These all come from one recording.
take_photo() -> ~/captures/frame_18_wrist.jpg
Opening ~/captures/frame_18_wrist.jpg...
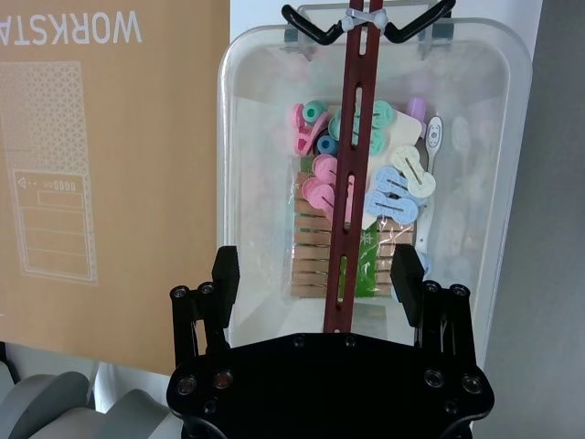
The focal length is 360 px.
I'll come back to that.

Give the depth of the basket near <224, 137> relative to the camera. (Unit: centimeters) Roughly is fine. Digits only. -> 26
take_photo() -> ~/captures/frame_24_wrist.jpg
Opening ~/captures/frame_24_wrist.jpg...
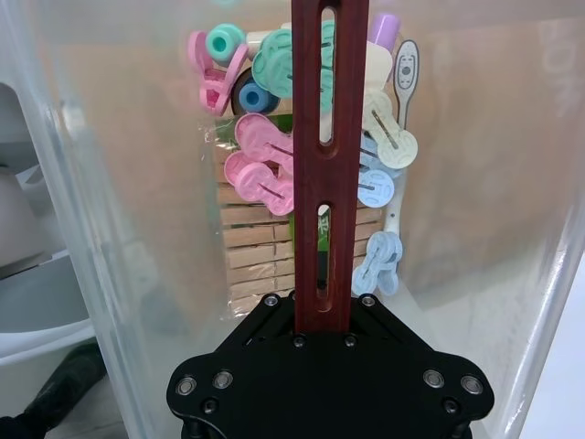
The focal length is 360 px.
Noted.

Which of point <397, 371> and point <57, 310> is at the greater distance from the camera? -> point <57, 310>
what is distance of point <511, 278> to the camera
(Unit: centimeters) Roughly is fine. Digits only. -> 39
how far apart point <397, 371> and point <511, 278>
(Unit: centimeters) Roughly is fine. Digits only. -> 35
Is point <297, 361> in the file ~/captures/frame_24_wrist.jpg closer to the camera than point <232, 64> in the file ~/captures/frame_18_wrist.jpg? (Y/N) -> Y.
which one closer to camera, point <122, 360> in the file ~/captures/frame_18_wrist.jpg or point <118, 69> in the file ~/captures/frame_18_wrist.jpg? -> point <118, 69> in the file ~/captures/frame_18_wrist.jpg
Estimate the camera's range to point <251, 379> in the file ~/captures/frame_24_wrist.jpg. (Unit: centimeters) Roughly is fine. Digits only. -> 11
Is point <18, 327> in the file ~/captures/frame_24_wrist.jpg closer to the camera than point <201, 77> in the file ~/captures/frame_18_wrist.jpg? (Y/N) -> Y.
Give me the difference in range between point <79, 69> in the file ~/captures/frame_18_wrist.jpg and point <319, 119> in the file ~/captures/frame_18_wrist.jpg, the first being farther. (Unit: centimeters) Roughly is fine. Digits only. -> 12
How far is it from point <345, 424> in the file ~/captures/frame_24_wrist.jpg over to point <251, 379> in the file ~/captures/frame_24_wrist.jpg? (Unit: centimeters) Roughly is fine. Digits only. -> 3
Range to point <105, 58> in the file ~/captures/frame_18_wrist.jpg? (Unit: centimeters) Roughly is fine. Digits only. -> 47
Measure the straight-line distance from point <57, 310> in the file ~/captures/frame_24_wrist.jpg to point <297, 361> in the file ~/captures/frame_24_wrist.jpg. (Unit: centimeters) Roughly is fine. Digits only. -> 36
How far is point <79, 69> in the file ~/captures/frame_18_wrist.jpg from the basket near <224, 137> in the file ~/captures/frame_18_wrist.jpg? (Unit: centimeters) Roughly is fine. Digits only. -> 36
